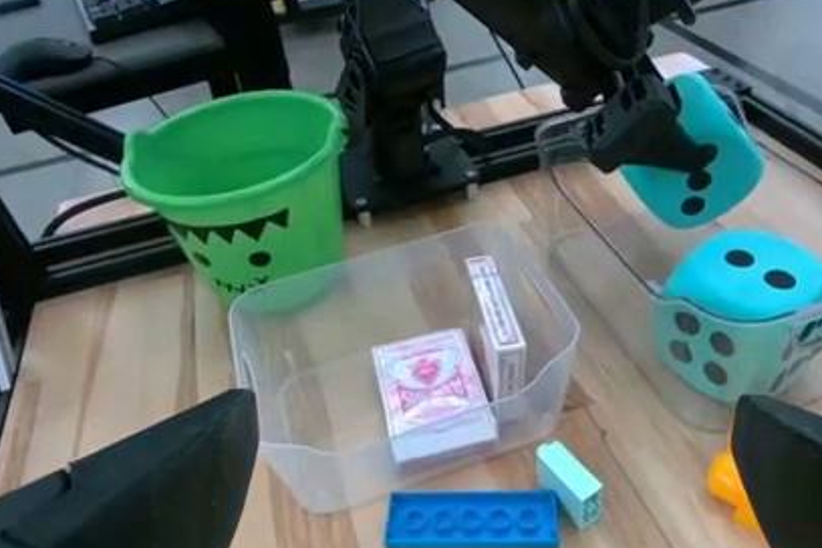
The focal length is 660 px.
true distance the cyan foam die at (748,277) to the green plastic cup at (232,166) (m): 0.42
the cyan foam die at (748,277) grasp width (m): 0.09
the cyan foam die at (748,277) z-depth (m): 0.39
